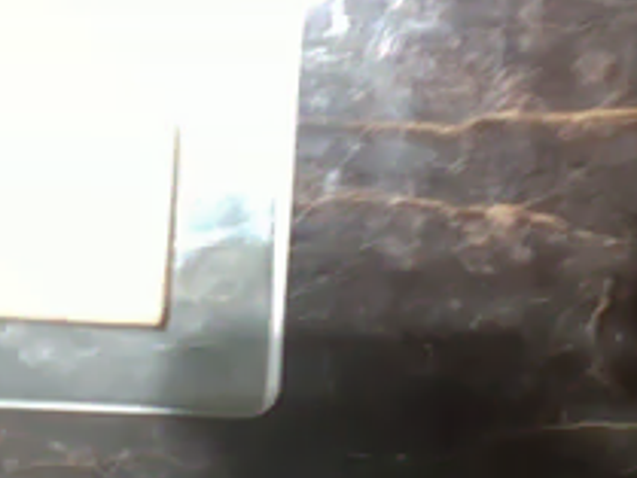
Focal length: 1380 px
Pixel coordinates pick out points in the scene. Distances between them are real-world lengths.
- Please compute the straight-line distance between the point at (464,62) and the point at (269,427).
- Roughly 105 millimeters.
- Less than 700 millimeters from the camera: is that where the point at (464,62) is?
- Yes.
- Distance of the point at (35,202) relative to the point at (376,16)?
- Roughly 97 millimeters.
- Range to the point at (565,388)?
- Roughly 359 millimeters.
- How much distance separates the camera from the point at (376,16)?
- Roughly 348 millimeters.
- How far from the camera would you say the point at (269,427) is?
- Roughly 353 millimeters.
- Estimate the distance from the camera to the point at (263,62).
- Roughly 339 millimeters.
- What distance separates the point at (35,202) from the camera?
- Roughly 333 millimeters.
